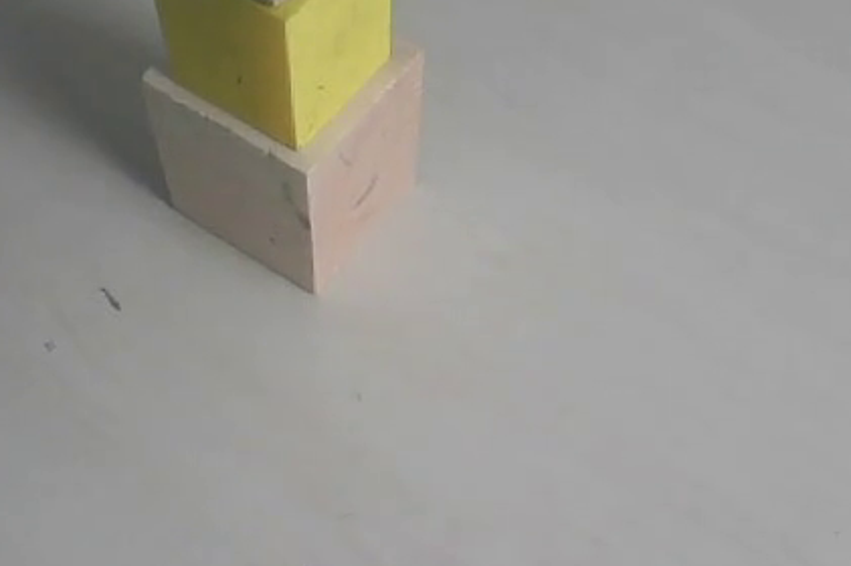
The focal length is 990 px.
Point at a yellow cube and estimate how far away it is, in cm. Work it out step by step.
Location: (288, 65)
Edges: (168, 49), (391, 49)
Span in pixels = 391 - 168 = 223 px
True span ≈ 8.2 cm
Distance from the camera = focal length * true span / span in pixels = 990 * 8.2 / 223 = 36.4 cm
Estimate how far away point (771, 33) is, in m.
0.526
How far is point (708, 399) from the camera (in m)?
0.420
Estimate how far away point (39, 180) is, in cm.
45.4
